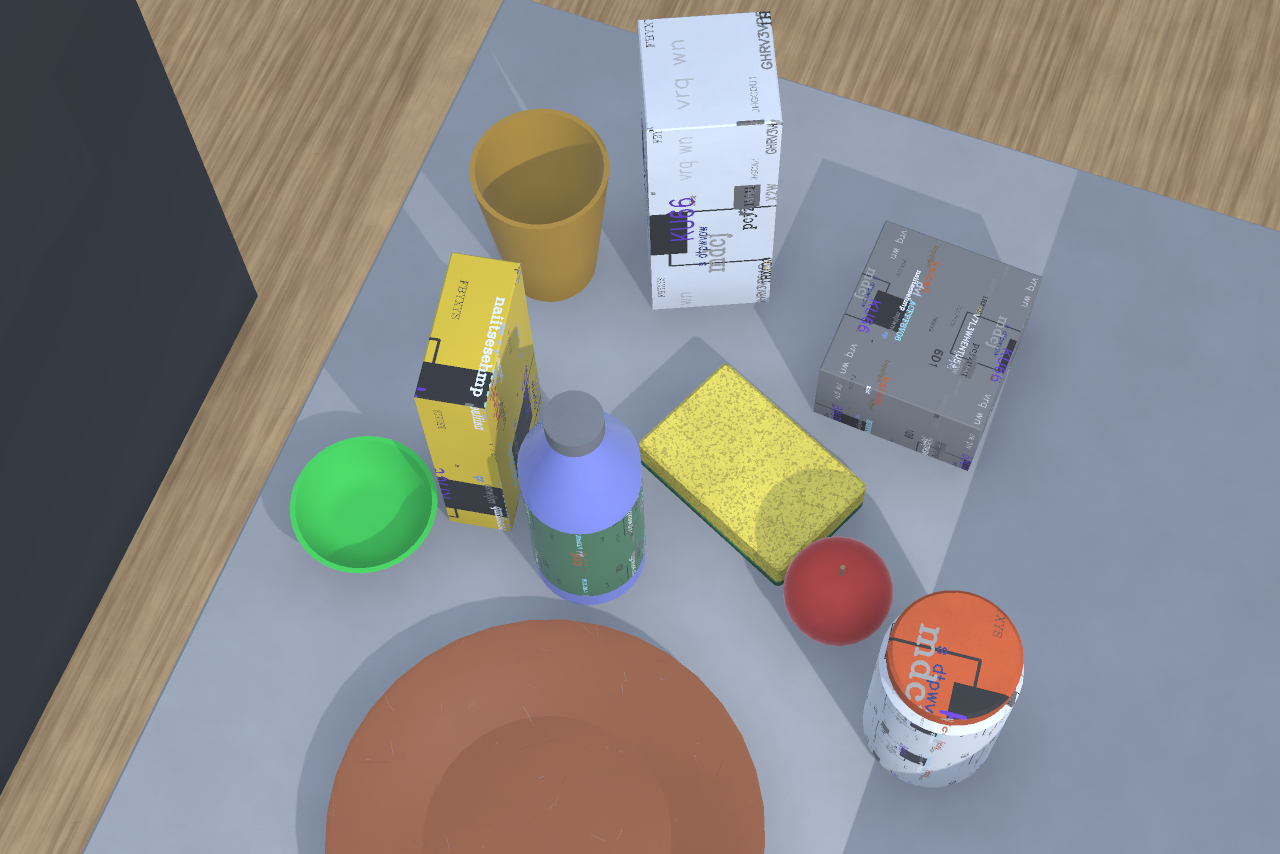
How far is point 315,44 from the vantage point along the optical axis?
2.085m

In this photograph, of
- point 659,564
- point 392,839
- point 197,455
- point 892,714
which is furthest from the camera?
point 197,455

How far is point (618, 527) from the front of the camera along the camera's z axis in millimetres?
1055

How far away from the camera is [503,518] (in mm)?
1147

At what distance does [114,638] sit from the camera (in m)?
1.829

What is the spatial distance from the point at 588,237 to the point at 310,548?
0.235m

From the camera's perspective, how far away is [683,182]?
1089 millimetres

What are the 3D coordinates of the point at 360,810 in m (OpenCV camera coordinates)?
(-0.148, 0.203, 1.084)

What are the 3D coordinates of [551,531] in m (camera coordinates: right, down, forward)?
(-0.046, 0.054, 1.052)

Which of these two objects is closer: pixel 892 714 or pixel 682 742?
pixel 892 714

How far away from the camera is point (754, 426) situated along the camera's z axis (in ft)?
3.799

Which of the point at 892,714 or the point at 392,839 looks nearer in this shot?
the point at 892,714

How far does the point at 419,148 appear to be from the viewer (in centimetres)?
203.2

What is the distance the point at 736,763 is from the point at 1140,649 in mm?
236

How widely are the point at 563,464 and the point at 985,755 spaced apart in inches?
10.85

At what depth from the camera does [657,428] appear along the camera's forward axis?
1.159m

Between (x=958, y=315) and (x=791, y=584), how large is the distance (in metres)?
0.183
